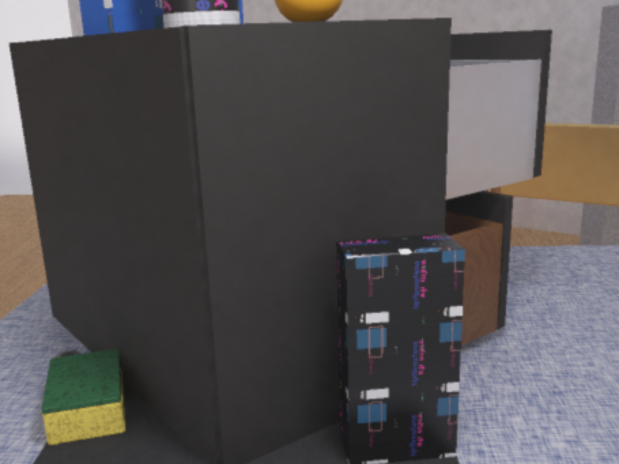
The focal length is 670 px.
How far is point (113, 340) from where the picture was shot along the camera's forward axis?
684 millimetres

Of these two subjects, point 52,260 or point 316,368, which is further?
point 52,260

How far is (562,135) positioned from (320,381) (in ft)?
4.519

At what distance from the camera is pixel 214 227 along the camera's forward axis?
0.484 m

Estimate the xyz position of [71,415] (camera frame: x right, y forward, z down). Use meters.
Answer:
(-0.209, 0.574, 0.161)

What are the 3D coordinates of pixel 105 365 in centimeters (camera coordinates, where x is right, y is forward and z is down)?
(-19.9, 64.2, 13.0)

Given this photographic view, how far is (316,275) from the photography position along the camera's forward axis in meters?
0.553

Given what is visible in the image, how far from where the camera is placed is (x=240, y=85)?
474 millimetres

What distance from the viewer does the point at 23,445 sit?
0.581 meters

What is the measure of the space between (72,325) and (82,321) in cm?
4.5

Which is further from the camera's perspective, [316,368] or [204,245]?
[316,368]

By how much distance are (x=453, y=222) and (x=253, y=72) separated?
0.370m

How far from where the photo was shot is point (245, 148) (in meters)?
0.487

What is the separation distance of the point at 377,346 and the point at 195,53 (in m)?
0.251

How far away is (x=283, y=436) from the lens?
1.859 feet

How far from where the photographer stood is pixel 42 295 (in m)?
0.946
